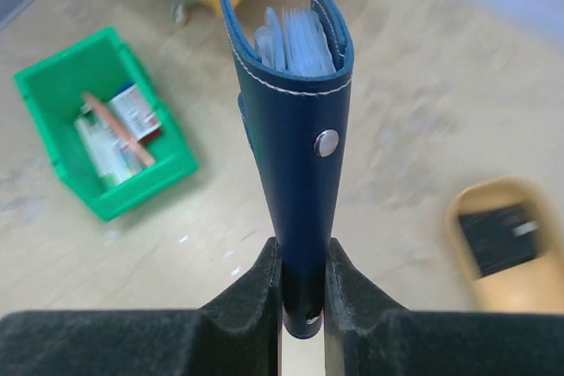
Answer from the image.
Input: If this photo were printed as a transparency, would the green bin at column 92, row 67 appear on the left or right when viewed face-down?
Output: right
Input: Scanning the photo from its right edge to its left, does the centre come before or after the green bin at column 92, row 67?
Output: before
